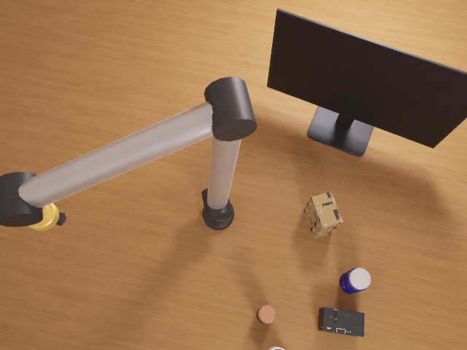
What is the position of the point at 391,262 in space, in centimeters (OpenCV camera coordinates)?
(52.3, 28.9, 133.9)

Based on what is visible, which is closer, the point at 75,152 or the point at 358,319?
the point at 358,319

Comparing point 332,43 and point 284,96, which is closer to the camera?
point 332,43

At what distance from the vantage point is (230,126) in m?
0.716

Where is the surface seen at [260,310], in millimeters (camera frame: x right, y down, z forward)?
(76, 390, 1160)

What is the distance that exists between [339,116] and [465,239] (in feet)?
1.946

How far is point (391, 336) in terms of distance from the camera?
1.258m

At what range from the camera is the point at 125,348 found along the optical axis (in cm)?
125.0

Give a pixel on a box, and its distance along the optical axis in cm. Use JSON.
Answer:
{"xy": [322, 215], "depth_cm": 123.0}

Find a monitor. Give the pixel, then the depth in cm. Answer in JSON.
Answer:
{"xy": [363, 85], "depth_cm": 123.9}

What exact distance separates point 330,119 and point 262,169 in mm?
327

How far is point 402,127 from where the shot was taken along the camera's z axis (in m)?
1.341

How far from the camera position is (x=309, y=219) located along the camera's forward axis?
4.413ft

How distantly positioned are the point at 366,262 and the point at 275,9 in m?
1.093

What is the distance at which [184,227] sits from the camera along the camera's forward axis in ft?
4.544

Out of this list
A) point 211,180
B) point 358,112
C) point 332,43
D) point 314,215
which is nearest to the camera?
point 211,180

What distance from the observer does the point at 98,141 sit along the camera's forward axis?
1.503 metres

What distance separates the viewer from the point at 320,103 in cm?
141.9

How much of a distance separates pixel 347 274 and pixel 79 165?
0.844 metres
